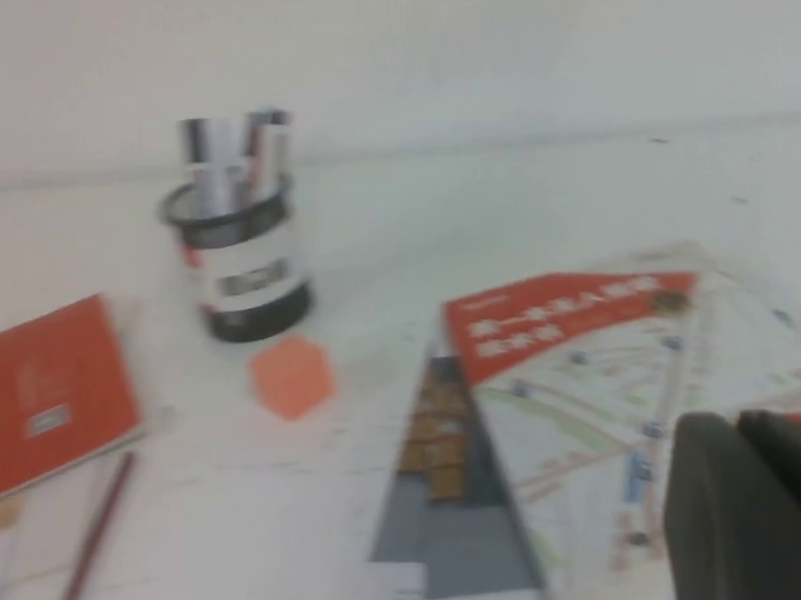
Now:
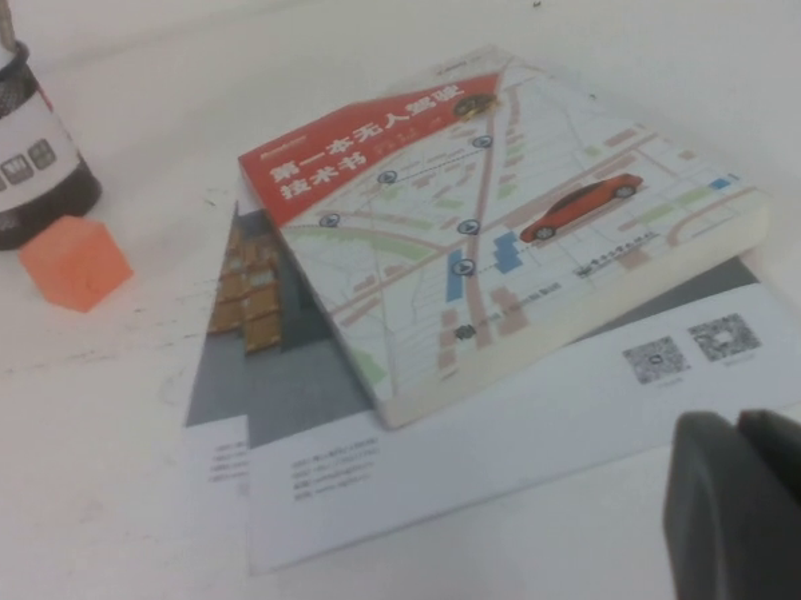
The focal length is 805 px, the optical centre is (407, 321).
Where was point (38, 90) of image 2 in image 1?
[288, 216]
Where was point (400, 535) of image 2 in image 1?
out of view
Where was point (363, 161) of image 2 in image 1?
[558, 334]
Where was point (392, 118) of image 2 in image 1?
[590, 297]
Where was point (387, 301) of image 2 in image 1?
[567, 487]
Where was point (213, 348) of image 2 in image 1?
[399, 486]
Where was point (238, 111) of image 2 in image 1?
[442, 249]
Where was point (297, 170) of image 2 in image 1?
[495, 329]
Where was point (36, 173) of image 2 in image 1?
[272, 283]
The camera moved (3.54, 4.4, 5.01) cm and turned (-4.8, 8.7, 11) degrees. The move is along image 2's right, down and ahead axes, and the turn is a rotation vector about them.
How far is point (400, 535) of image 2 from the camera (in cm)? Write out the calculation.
In image 1: out of view, so can't triangulate
Depth ≈ 27.2 cm
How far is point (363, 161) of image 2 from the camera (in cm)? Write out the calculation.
In image 1: (558, 334)
Lens distortion: small
Without the rotation = (558, 334) rotated by (4.8, -8.7, -11) degrees = (428, 250)
Parallax in y = 250 − 161 = 89 px
Pixels from centre = 250 − 321 = -71 px
Depth = (focal length × move down − pixels from centre × move ahead) ÷ parallax = (805 × 4.4 − (-71) × 5.01) ÷ 89 = (3542 − (-355.71)) ÷ 89 = 3897.71 ÷ 89 = 43.8 cm
